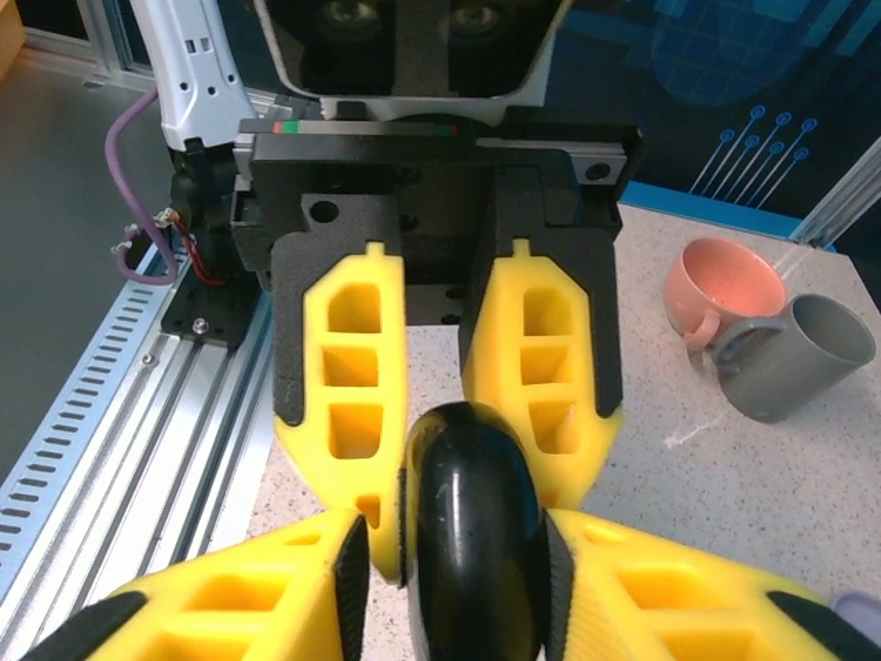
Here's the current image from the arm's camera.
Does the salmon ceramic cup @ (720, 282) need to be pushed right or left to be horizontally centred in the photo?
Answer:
left
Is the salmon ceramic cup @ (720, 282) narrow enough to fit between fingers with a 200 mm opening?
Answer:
yes
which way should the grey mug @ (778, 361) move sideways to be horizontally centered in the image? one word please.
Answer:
left
